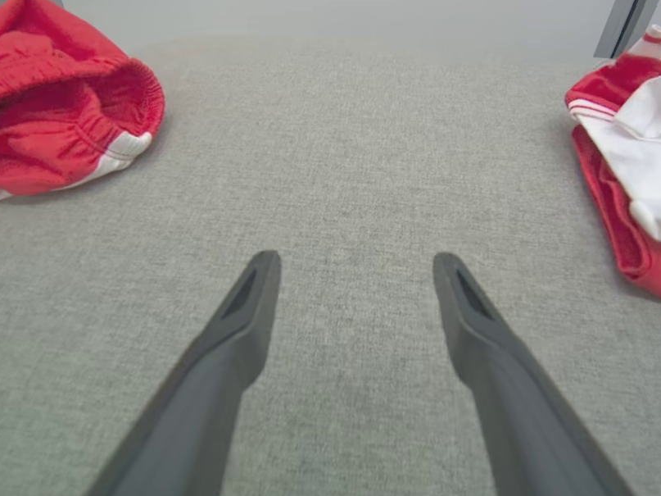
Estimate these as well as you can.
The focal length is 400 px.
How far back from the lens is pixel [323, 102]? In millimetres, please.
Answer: ~284 mm
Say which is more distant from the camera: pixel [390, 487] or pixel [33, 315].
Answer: Pixel [33, 315]
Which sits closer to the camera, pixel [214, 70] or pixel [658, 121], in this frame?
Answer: Pixel [658, 121]
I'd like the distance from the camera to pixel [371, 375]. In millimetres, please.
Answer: ~145 mm
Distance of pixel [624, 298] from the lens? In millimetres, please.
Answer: ~158 mm
